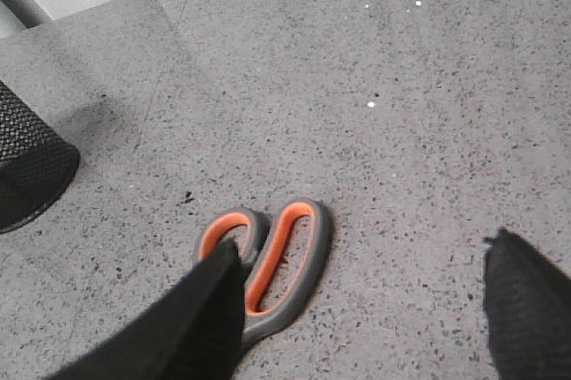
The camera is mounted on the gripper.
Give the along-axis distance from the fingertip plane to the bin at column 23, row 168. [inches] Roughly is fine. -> about 10 inches
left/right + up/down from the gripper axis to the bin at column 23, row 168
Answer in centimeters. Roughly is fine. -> left 23 centimeters, down 10 centimeters
